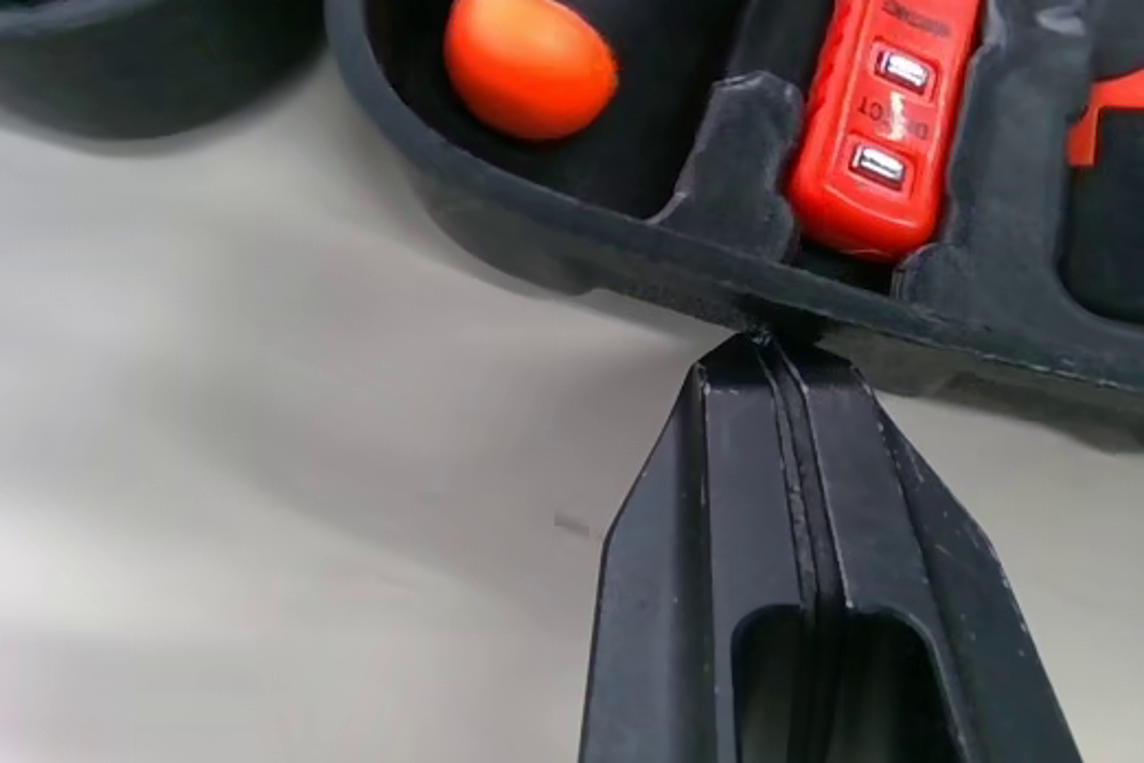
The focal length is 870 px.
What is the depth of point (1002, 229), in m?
0.10
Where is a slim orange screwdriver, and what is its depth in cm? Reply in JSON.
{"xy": [910, 33], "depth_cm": 10.8}
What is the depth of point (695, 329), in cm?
11.2
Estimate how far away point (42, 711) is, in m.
0.09
